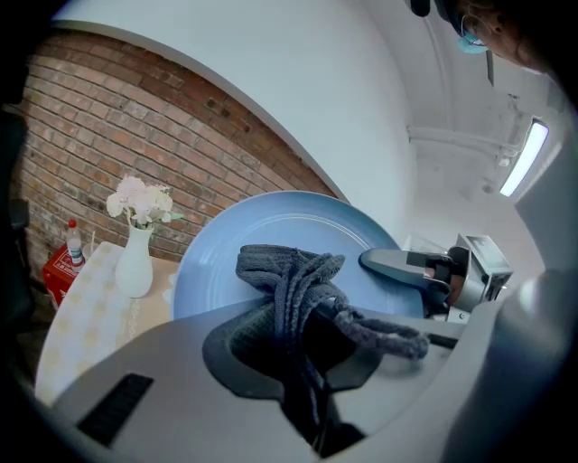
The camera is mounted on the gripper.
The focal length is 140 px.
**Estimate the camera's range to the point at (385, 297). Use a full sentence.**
From the lens, the point at (385, 297) is about 142 mm away.

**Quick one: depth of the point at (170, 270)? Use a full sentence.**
The range from the camera to the point at (170, 270) is 398 mm.

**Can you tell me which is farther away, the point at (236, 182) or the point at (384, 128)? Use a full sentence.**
Between the point at (384, 128) and the point at (236, 182), the one that lies farther from the camera is the point at (384, 128).

